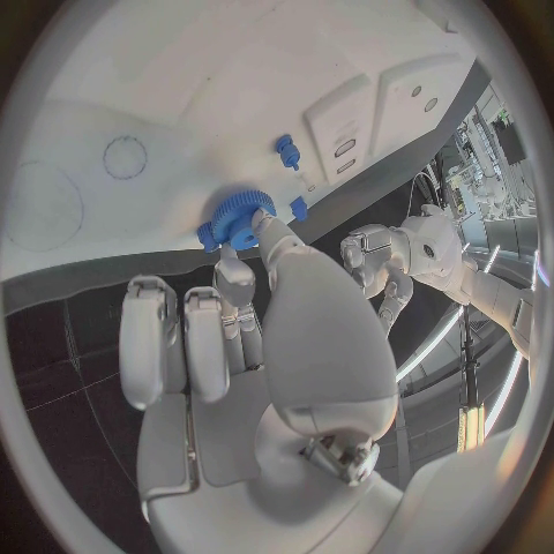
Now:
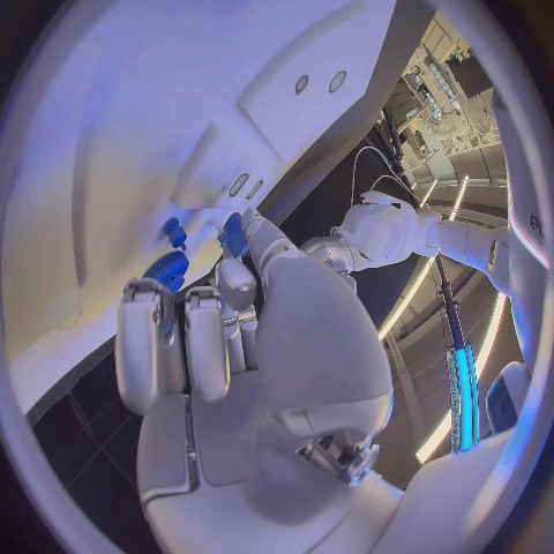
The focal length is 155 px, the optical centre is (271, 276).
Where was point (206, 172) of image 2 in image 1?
[339, 113]
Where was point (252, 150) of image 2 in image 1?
[364, 125]
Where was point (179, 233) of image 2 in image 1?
[295, 154]
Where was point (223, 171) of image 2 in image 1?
[345, 125]
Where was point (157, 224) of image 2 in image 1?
[279, 131]
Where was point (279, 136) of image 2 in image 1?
[382, 128]
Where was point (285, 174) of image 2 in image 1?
[360, 174]
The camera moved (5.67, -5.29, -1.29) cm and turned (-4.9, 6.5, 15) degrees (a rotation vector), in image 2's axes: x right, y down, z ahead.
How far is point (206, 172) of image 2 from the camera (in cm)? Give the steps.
In image 1: (339, 113)
Lens distortion: too large to triangulate
Estimated depth ≈ 9.0 cm
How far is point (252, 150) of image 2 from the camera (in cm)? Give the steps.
In image 1: (364, 125)
Lens distortion: too large to triangulate
Estimated depth ≈ 11.0 cm
